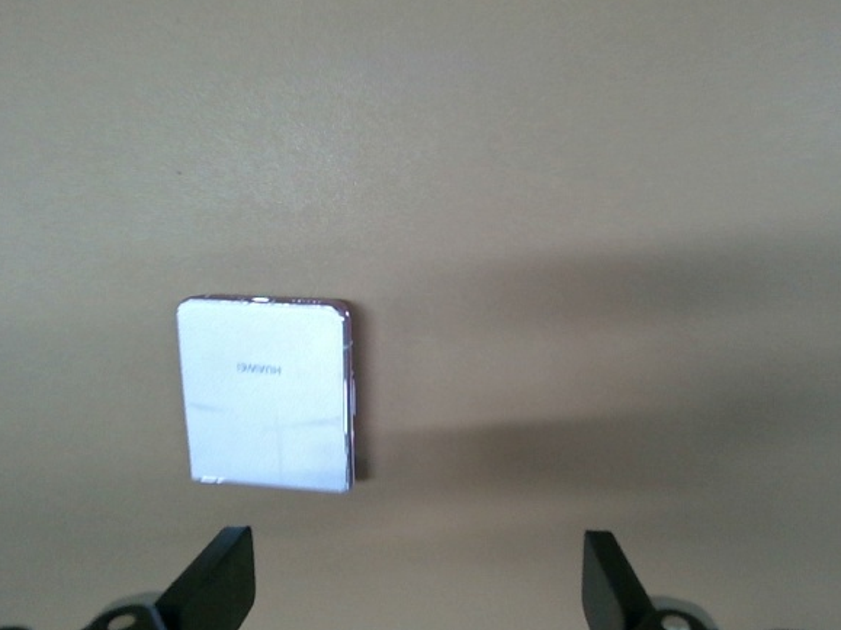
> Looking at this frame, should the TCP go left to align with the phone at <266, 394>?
yes
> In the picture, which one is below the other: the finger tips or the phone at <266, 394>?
the finger tips
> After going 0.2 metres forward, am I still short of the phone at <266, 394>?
no
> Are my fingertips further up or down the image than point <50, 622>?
up
